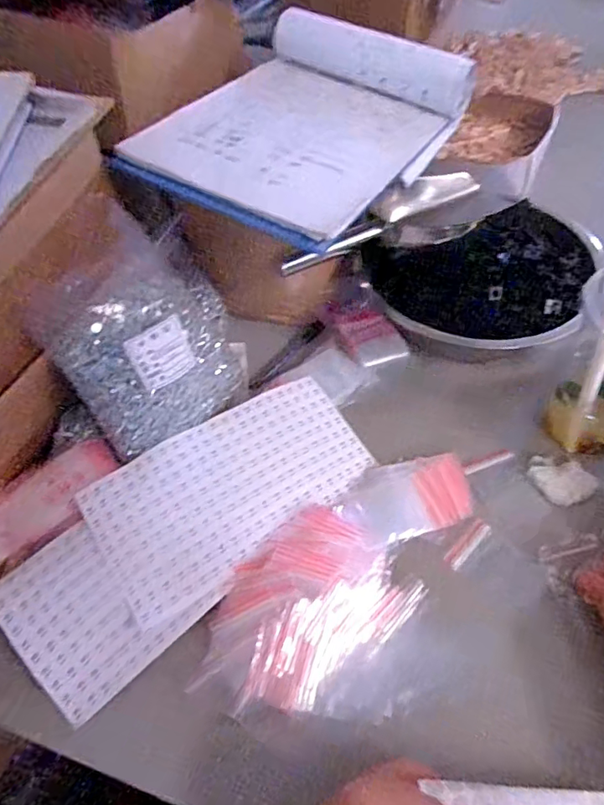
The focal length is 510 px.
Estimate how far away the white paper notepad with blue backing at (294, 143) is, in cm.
49.6
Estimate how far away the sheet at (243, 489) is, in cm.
43.0
